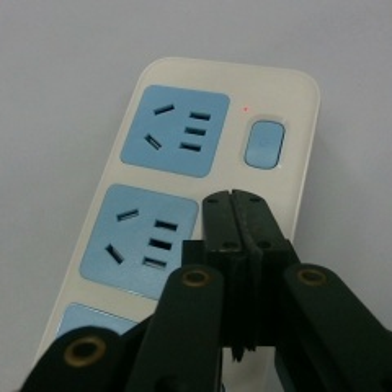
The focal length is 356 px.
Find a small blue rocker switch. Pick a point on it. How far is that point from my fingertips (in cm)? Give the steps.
Where the fingertips would meet: pixel (233, 220), depth ≈ 11.4 cm
Small blue rocker switch: pixel (263, 146), depth ≈ 12.1 cm
Ahead = object depth − fingertip depth = 12.1 − 11.4 = 0.7 cm
Right of the fingertips ≈ 1.1 cm
Down from the fingertips ≈ -2.5 cm
Total distance = √(ahead² + right² + down²) = √(0.7² + 1.1² + (-2.5)²) = 2.8 cm
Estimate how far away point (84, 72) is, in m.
0.19
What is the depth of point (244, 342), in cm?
8.1
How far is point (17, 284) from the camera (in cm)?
15.2
